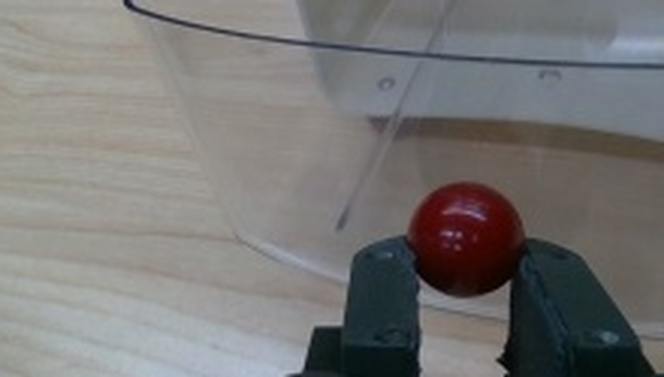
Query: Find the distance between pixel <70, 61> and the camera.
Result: 27.9 cm.
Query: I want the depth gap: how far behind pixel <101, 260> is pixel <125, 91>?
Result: 6.0 cm.
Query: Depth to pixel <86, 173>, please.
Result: 22.6 cm.
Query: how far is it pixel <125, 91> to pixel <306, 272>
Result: 12.0 cm.
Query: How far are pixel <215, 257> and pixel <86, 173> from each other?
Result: 6.6 cm.
